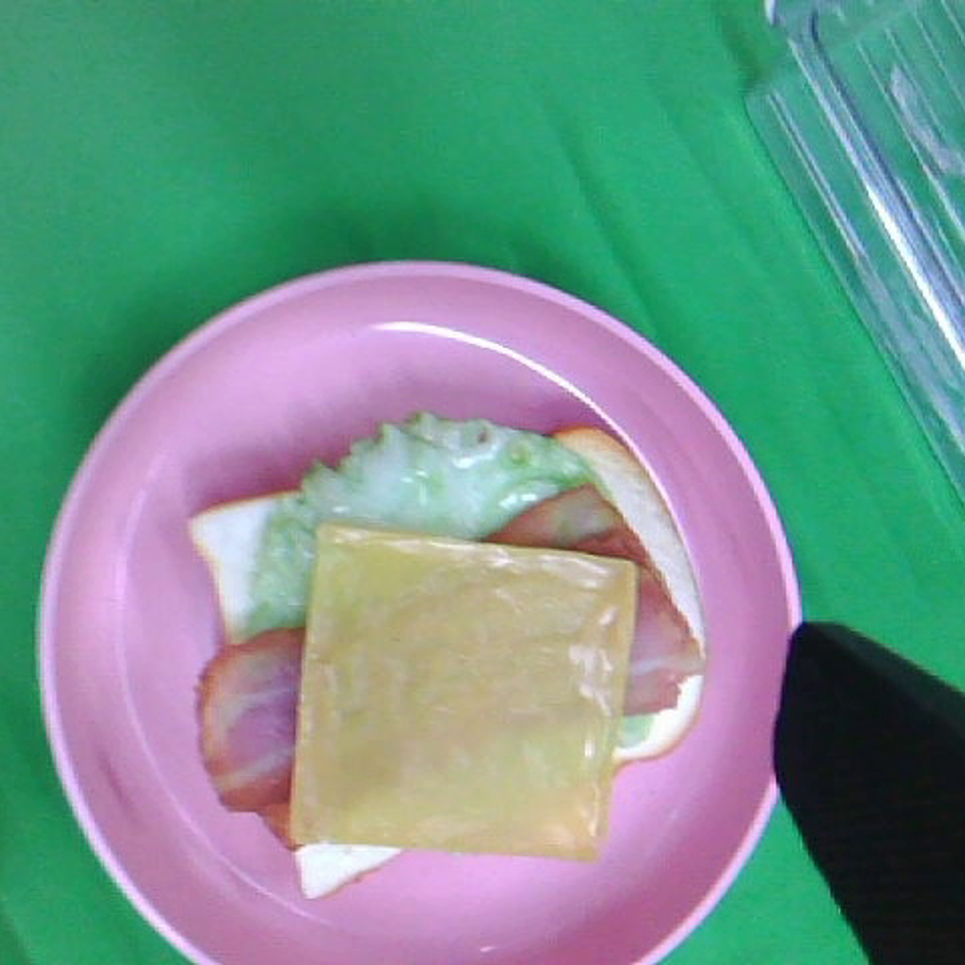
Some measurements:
Estimate the distance from the fingertips to the plate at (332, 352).
Options: 5cm | 36cm | 18cm | 9cm
18cm

